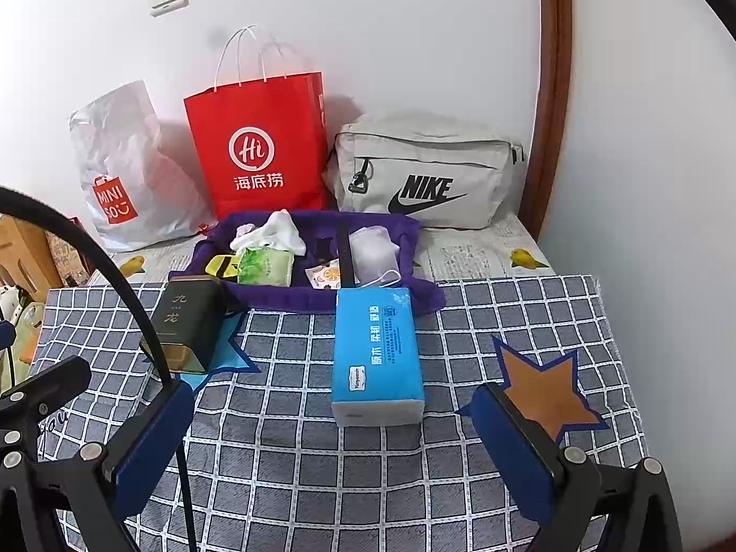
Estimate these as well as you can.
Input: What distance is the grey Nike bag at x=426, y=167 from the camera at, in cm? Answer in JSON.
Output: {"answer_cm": 52.5}
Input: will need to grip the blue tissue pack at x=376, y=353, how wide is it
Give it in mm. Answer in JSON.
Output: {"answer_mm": 85}
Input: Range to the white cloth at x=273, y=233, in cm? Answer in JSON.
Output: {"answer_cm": 50.8}
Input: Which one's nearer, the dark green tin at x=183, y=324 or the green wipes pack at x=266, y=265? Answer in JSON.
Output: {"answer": "dark green tin"}
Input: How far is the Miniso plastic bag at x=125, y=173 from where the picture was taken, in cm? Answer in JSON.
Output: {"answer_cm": 46.4}
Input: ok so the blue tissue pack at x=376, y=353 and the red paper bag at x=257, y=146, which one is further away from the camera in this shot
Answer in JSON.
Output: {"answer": "red paper bag"}
